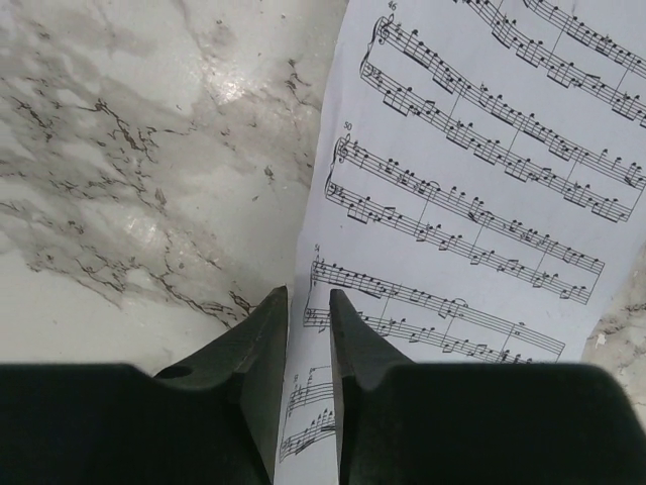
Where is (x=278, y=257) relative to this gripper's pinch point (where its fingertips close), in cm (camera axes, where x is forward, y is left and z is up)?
(5.8, 1.8, 1.4)

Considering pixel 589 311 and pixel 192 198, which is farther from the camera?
pixel 589 311

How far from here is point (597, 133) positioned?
213 millimetres

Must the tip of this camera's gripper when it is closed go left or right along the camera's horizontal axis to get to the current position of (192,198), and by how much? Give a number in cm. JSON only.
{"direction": "left", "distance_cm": 6.0}

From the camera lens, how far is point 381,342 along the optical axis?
9.3cm

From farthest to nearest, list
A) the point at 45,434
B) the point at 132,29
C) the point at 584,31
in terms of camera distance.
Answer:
1. the point at 584,31
2. the point at 132,29
3. the point at 45,434

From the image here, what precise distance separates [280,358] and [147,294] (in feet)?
0.349

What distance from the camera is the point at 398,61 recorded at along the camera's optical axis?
194mm

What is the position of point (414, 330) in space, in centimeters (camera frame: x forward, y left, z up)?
(22.3, -5.0, -4.7)

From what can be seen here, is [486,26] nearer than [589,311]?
Yes

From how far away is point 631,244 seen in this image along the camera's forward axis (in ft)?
0.748

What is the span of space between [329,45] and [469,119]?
80 millimetres

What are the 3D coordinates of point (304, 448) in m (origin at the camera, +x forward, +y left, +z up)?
(0.221, 0.012, -0.112)

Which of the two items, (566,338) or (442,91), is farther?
(566,338)

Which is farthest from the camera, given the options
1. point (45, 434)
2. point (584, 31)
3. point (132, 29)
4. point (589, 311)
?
point (589, 311)

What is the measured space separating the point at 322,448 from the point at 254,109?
18.7 cm

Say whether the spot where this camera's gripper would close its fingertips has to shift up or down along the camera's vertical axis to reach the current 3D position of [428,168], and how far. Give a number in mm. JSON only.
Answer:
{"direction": "up", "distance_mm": 60}

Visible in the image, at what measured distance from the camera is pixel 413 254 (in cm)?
21.4

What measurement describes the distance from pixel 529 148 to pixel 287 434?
20.4 cm

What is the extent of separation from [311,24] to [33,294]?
0.629 ft

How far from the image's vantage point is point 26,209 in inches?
7.46

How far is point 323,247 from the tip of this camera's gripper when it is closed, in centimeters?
6.2

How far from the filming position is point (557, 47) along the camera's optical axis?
7.93 inches

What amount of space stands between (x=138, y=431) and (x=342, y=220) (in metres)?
0.171

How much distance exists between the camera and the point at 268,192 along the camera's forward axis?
0.200m

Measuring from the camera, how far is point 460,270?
0.719 ft

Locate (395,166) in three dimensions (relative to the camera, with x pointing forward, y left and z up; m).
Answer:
(0.204, -0.036, 0.042)
